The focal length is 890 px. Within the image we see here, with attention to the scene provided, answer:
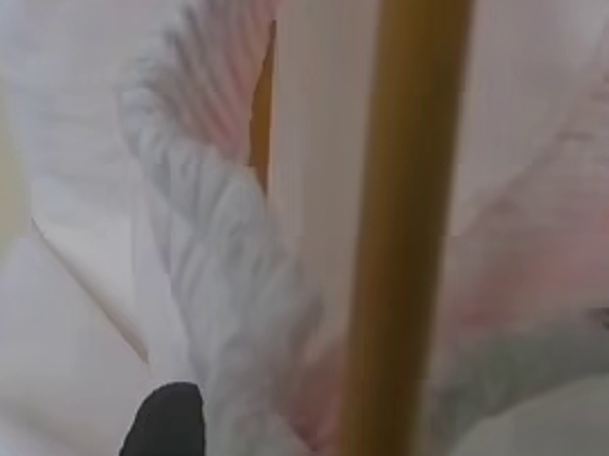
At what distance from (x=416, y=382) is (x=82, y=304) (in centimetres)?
15.8

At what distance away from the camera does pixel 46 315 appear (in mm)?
217

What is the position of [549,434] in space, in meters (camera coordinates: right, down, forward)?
(0.043, 0.037, 0.161)

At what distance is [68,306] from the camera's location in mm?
214

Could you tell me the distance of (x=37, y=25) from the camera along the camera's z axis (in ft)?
0.752

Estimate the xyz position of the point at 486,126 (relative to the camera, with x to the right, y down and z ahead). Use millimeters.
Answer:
(33, -18, 176)

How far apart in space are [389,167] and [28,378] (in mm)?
171

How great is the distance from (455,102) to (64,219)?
0.173 metres

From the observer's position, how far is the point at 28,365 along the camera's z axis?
0.214 meters

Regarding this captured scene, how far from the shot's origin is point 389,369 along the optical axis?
66 millimetres

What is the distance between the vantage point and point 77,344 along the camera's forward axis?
0.209 metres

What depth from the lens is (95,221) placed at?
0.216m

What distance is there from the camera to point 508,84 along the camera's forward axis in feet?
0.581

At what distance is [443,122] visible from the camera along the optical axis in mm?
64

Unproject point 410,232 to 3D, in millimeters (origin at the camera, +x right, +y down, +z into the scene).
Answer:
(7, 0, 65)
